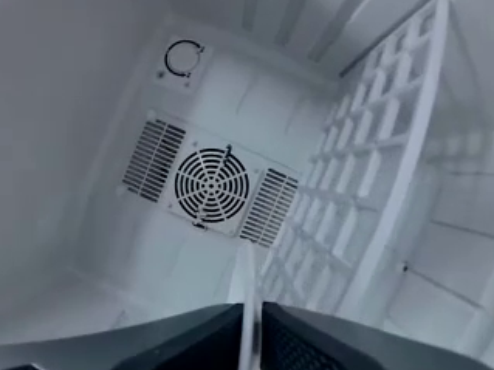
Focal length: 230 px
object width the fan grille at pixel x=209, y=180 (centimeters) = 7.9
